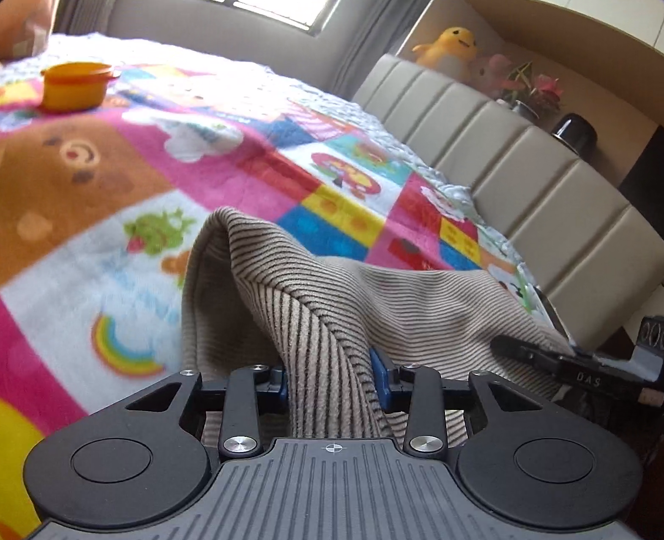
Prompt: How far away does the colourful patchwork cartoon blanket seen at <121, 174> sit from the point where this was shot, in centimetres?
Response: 23.3

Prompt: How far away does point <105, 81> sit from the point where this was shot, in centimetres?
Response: 31.3

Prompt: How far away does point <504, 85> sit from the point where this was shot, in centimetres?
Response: 90.5

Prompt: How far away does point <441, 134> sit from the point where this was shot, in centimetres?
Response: 95.7

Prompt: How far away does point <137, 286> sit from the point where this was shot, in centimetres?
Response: 17.8

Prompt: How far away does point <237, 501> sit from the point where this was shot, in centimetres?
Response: 4.3

